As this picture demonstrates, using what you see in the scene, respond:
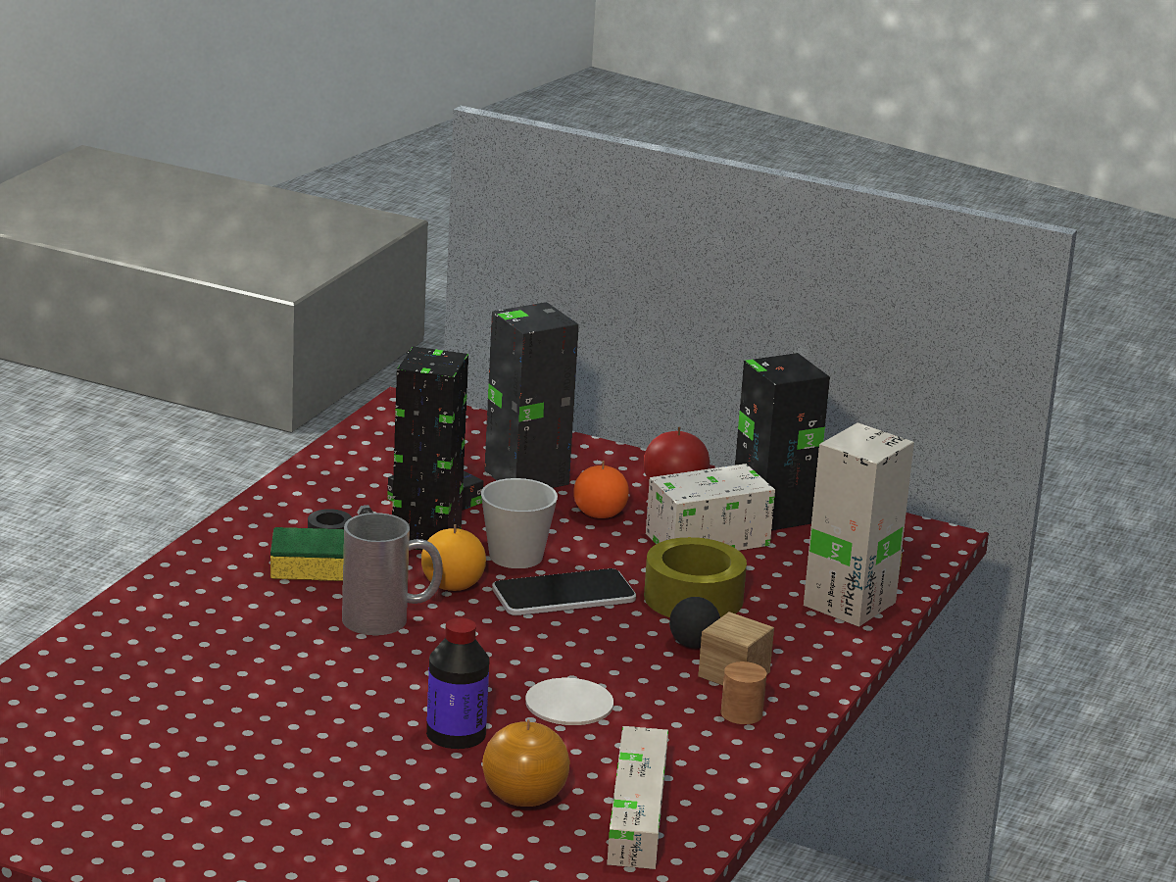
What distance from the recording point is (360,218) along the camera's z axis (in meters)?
5.21

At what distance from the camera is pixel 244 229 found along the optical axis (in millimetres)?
5119

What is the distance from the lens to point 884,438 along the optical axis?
3079mm

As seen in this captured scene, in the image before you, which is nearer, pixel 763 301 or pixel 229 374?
pixel 763 301

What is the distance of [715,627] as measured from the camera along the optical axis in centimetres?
296.5

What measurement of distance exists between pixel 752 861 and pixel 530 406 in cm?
80.7

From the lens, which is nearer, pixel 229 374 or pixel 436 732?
pixel 436 732

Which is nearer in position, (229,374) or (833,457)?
(833,457)

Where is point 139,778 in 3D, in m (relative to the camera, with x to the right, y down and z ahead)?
(-0.430, 0.324, 2.737)

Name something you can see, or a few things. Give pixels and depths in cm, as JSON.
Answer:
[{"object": "box", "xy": [857, 523], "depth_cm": 305.9}]

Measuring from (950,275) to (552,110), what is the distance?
10.790 ft

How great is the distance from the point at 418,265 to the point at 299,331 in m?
0.44

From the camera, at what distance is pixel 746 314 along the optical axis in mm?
3562

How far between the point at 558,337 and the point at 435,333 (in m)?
2.08

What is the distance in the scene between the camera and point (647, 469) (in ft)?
11.02

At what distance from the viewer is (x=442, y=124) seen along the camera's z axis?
6481mm

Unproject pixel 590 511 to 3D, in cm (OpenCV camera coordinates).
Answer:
(0.3, 8.1, 328.5)

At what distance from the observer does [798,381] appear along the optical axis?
10.610ft
